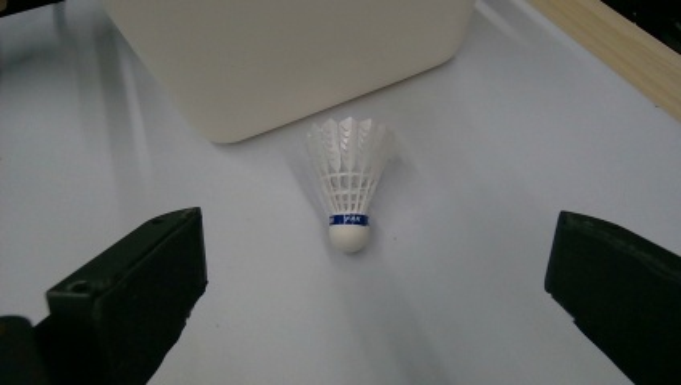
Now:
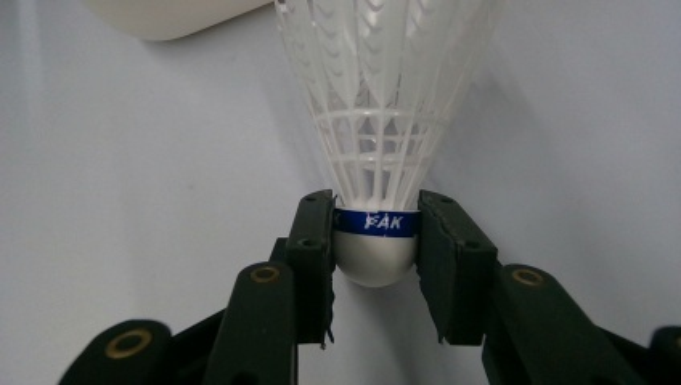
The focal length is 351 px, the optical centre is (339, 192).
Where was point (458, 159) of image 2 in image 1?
[385, 195]
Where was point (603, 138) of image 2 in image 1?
[450, 182]
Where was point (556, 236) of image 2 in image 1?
[432, 226]
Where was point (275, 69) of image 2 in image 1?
[289, 156]
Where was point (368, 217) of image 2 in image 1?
[345, 216]
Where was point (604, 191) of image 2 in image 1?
[452, 205]
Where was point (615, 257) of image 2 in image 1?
[458, 233]
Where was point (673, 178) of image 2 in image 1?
[479, 198]
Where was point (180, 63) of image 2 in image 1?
[235, 154]
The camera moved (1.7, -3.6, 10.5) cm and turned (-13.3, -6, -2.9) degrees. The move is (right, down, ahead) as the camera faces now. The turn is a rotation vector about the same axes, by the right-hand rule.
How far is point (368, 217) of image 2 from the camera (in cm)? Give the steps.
Same point in image 1: (345, 216)
Lens distortion: small
Corrected for the turn = (345, 216) rotated by (13.3, 6, 2.9) degrees = (383, 135)
Disparity in y = 135 − 217 = -82 px
Pixels from centre = 135 − 192 = -57 px
Depth = (focal length × move down − pixels from centre × move ahead) ÷ disparity = (351 × (-3.6) − (-57) × 10.5) ÷ (-82) = (-1263.6 − (-598.5)) ÷ (-82) = -665.1 ÷ (-82) = 8.1 cm
